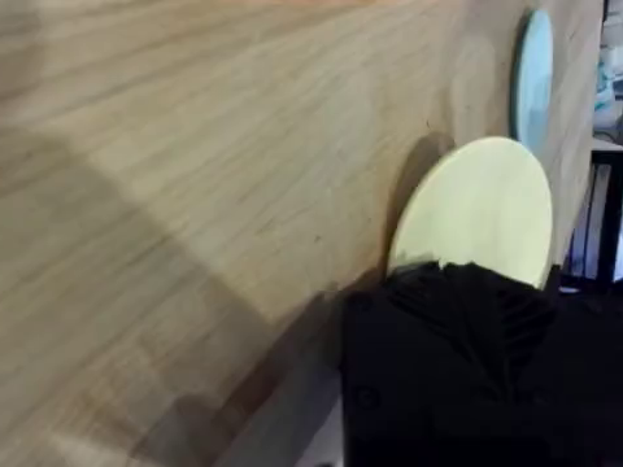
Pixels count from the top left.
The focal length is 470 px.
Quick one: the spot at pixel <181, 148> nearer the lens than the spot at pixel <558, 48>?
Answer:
Yes
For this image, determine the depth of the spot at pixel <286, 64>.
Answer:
0.127 m
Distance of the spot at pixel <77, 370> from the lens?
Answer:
0.089 m
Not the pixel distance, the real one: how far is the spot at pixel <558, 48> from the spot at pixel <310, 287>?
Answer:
0.457 m
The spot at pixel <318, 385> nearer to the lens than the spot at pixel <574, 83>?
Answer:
Yes
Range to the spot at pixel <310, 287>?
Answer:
0.149 m
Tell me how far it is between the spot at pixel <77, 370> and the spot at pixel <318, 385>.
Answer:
0.088 m
